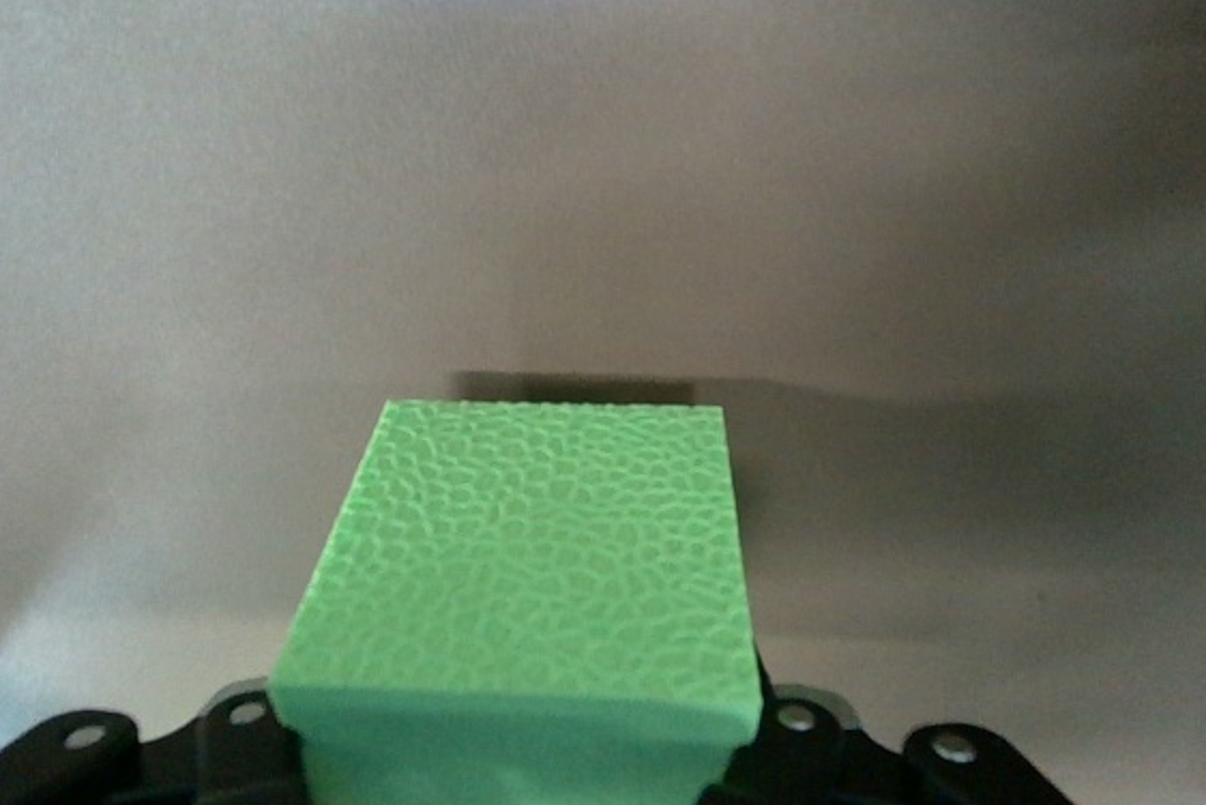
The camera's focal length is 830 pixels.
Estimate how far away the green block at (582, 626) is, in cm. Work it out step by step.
Actual span ~ 5.9 cm
Edges: (292, 626), (749, 626)
Span in the image = 749 - 292 = 457 px
Depth = focal length * actual span / span in the image = 830 * 5.9 / 457 = 10.7 cm
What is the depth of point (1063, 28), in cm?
12.4
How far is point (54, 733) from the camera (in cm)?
10.5
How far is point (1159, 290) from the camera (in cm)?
14.3
